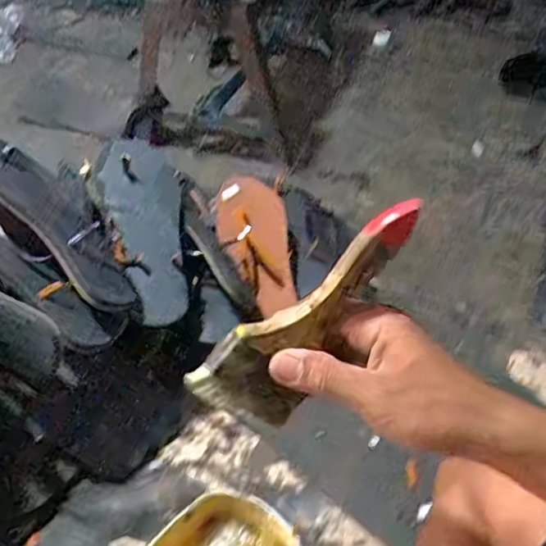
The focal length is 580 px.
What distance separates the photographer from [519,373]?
2.447ft

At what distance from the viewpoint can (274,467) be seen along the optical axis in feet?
2.093

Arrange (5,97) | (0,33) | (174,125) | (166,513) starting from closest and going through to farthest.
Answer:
(166,513)
(174,125)
(5,97)
(0,33)

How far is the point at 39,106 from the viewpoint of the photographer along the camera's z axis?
1170 millimetres

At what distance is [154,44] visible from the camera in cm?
95.8

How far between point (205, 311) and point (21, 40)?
1158 mm

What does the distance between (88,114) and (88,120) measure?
0.058ft

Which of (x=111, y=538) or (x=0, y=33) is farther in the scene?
(x=0, y=33)

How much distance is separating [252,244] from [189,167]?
502 millimetres

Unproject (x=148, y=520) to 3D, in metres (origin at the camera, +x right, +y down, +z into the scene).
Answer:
(-0.129, 0.258, 0.600)

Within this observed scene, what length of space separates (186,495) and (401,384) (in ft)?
1.197

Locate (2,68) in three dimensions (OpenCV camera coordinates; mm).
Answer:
(-612, -464, 1306)

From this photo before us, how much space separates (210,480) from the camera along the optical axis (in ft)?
2.099

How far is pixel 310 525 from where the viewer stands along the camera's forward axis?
62.0 cm

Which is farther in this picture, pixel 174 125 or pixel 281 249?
pixel 174 125

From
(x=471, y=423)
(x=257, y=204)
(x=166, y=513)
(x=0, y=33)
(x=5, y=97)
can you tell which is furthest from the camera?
(x=0, y=33)

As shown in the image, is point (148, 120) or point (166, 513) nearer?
point (166, 513)

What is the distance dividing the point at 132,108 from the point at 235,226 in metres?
0.504

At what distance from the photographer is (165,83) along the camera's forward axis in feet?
3.298

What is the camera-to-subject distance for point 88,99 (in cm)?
112.3

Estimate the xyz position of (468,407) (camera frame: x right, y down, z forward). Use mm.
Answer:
(110, 75, 324)

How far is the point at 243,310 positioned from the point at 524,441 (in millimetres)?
392

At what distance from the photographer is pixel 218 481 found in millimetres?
639
